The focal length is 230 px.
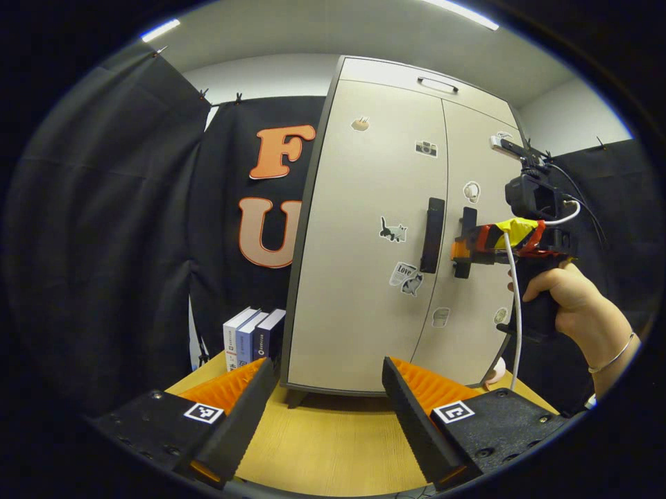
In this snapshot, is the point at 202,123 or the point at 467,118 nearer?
the point at 467,118

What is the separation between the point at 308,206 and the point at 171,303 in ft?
2.82

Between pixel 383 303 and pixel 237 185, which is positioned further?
pixel 237 185

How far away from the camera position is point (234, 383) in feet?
0.32

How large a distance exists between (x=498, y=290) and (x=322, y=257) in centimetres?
38.8

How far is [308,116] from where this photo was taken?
871mm

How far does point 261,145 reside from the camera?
0.87m

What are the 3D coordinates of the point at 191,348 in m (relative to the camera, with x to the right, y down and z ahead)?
(-0.752, 0.597, 0.896)

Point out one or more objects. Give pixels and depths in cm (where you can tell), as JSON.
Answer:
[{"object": "beige shoe cabinet", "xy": [358, 305], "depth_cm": 39.3}, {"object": "wooden table", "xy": [331, 443]}]

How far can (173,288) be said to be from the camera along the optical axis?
2.572ft

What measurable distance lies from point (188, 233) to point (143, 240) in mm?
256

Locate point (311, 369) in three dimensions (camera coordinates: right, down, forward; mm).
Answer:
(-45, 283, 399)

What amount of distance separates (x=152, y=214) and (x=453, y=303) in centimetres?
102.8

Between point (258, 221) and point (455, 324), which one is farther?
point (258, 221)

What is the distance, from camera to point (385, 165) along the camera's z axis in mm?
382

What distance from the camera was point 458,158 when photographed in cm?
37.8

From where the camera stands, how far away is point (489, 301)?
379 mm

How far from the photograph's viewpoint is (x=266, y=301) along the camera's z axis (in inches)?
35.60
